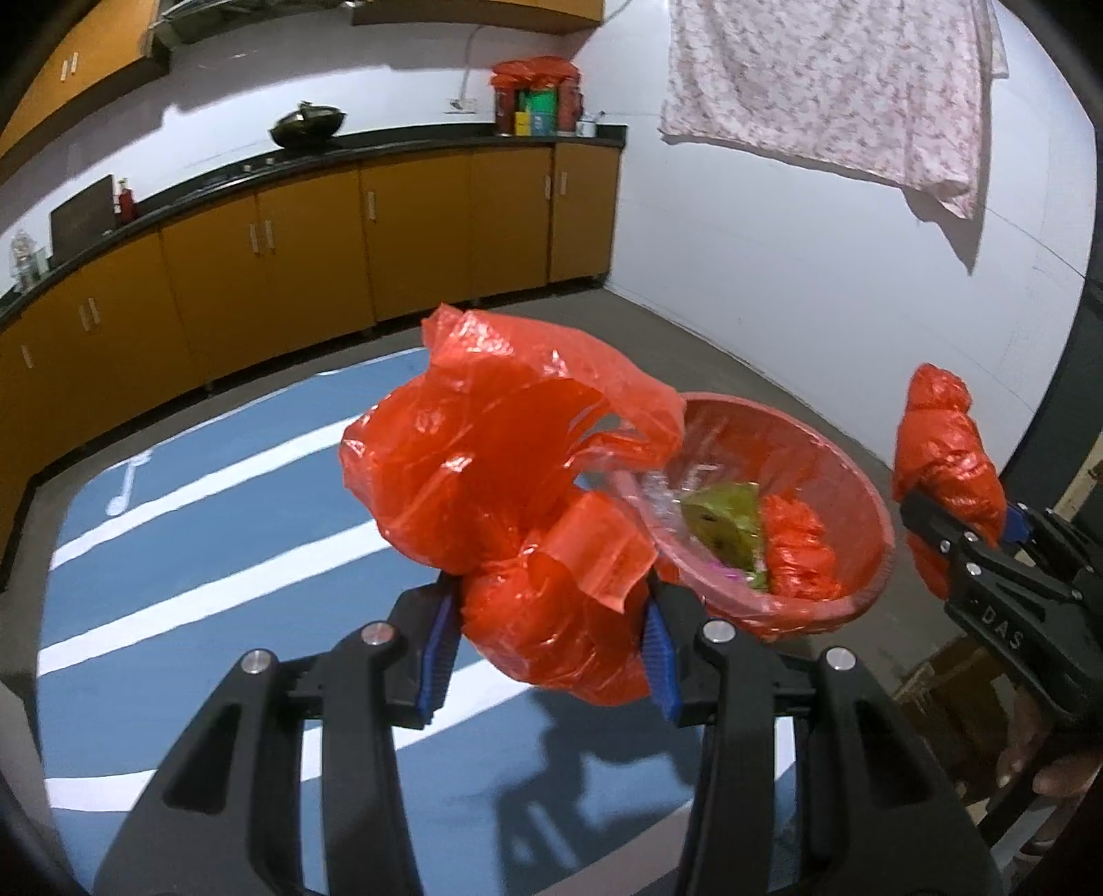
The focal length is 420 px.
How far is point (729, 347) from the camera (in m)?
1.58
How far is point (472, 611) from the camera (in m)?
0.09
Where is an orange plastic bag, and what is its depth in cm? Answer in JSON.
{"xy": [465, 464], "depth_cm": 8.4}
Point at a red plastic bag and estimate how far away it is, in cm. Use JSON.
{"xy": [798, 555], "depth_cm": 32.9}
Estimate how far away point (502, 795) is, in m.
0.16
